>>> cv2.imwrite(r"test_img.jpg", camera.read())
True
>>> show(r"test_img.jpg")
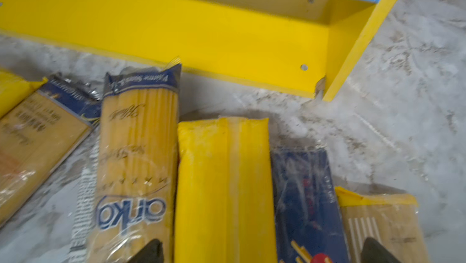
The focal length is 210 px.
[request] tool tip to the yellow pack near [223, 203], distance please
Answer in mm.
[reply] 80 mm
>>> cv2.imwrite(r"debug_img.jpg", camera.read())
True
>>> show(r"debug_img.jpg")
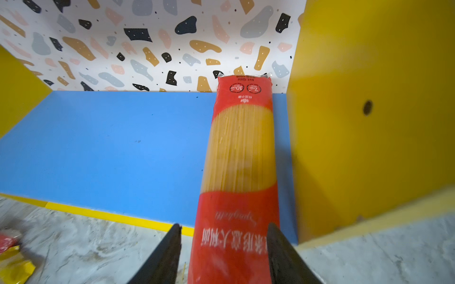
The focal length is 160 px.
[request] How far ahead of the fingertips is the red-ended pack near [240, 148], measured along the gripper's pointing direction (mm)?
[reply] 95 mm
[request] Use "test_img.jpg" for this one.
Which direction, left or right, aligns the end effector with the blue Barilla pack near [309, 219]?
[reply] Right
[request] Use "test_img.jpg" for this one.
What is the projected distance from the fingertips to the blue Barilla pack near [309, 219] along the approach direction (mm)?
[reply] 67 mm
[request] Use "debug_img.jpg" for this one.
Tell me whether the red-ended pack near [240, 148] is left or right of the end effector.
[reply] Right
